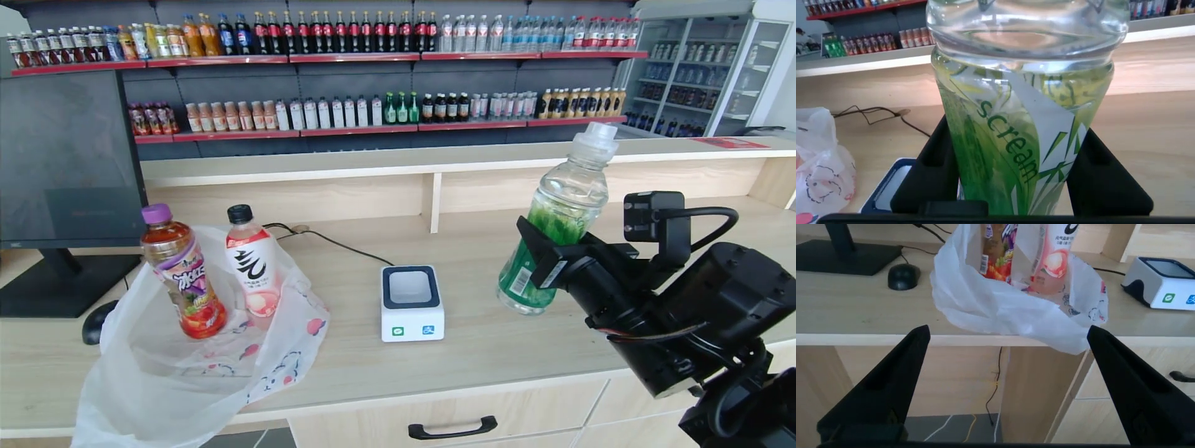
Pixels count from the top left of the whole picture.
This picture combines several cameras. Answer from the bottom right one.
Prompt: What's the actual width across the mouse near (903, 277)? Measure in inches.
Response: 2.2 inches

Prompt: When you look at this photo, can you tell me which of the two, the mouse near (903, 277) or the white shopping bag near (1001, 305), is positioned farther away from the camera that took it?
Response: the mouse

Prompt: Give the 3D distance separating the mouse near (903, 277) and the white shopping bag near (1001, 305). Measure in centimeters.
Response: 26.4 centimeters

